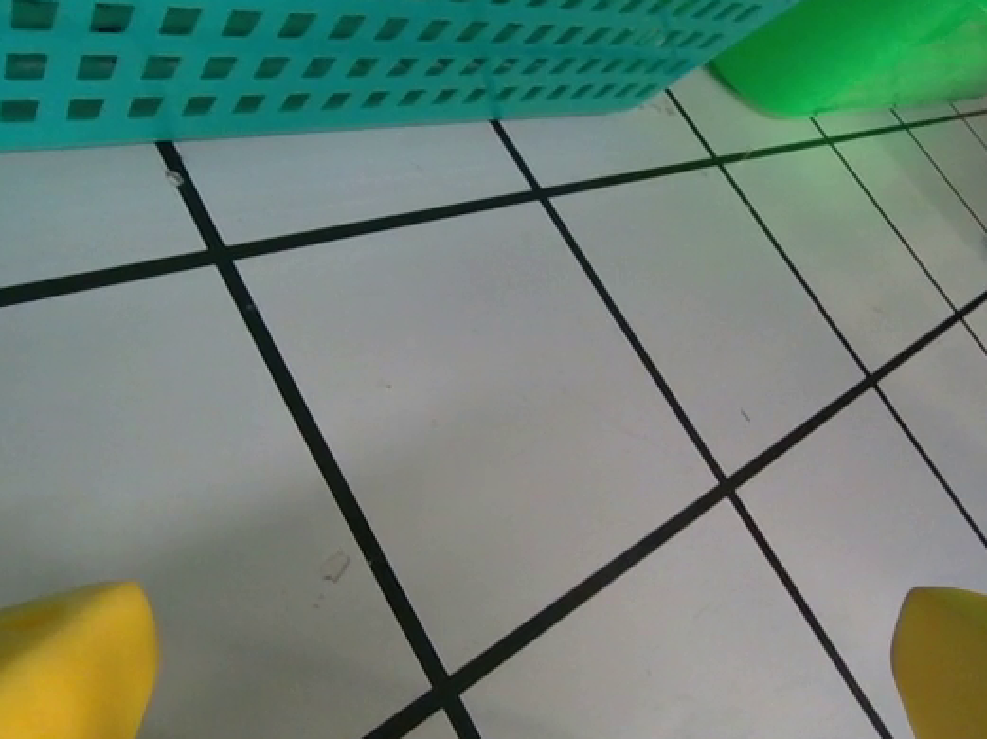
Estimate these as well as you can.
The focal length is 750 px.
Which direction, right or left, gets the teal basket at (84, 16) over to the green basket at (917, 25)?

right

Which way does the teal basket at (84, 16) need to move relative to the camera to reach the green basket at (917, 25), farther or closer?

farther

